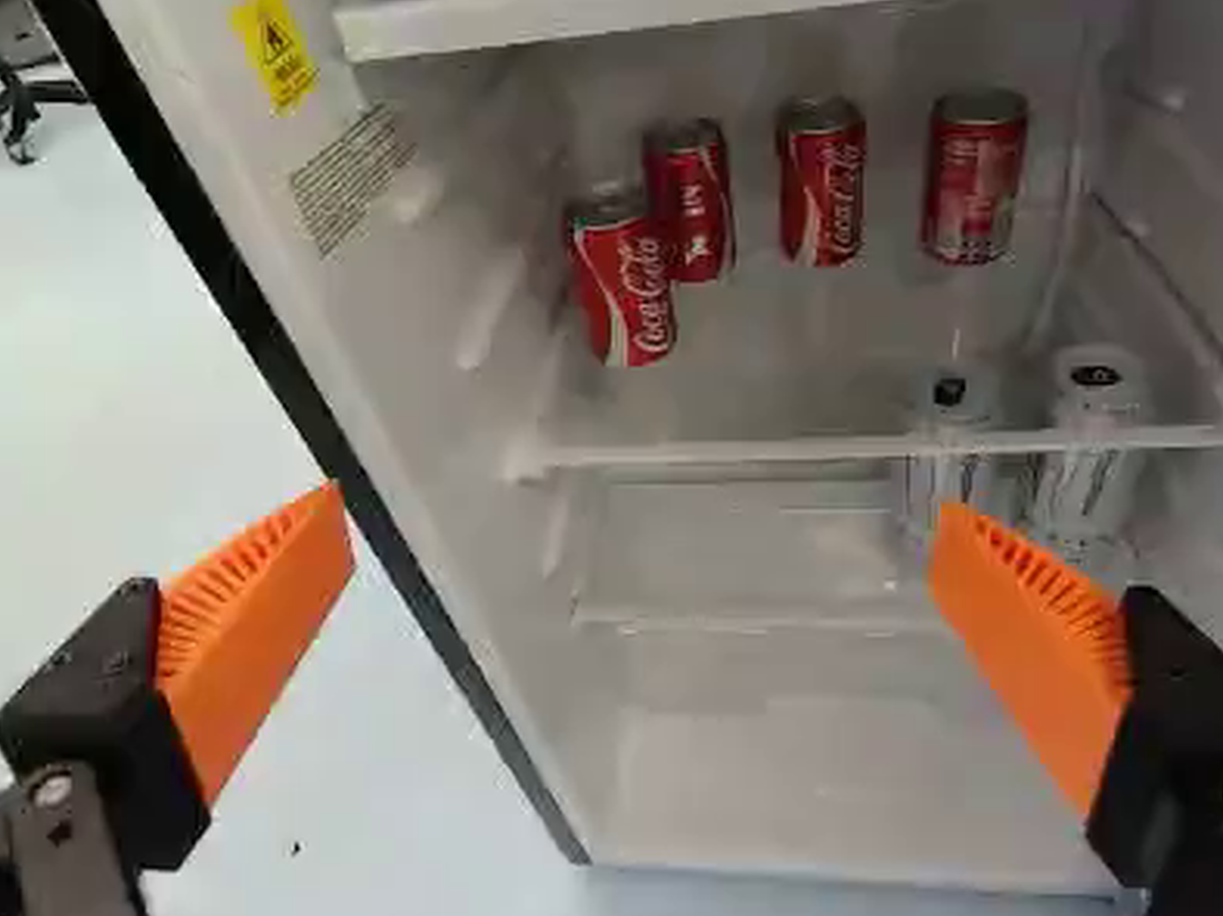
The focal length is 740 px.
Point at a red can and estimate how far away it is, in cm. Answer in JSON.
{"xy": [821, 131], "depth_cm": 46.2}
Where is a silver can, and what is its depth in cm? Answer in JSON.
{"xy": [1084, 495], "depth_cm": 44.4}
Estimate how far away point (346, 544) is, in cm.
18.0
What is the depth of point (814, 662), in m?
0.672
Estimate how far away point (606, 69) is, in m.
0.542
